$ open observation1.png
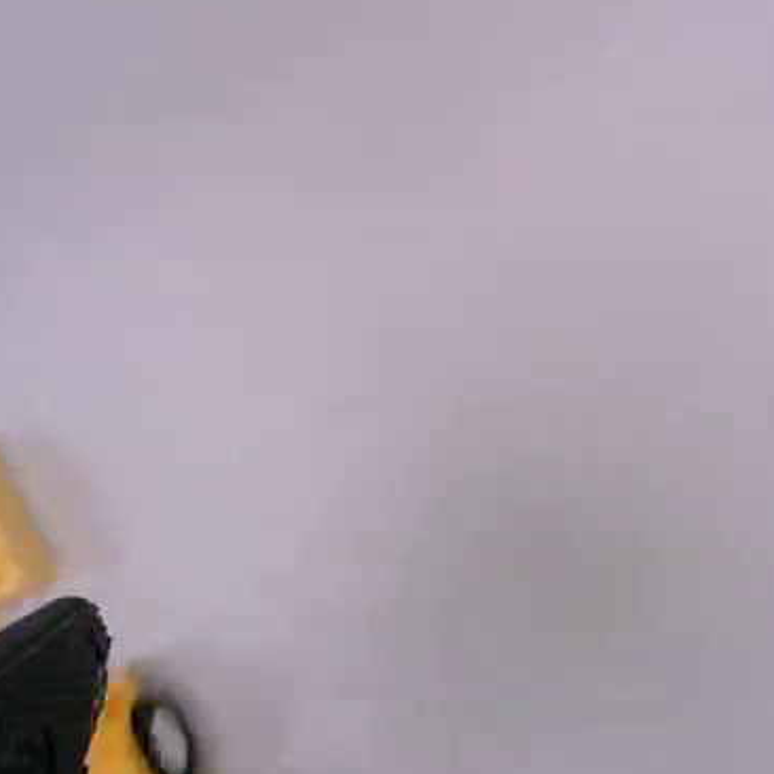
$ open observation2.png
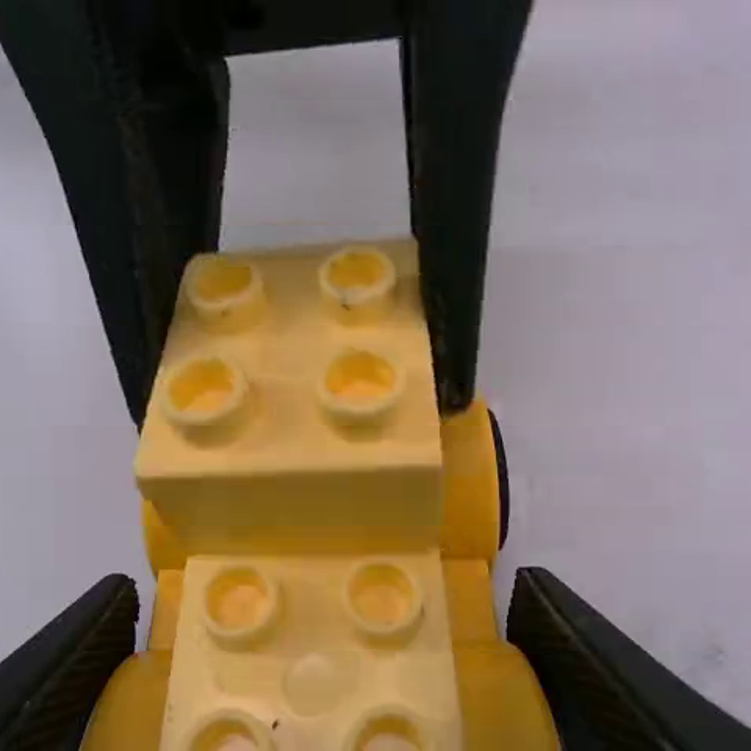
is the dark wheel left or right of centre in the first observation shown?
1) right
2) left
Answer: 2)
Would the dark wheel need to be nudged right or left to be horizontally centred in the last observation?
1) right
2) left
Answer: 2)
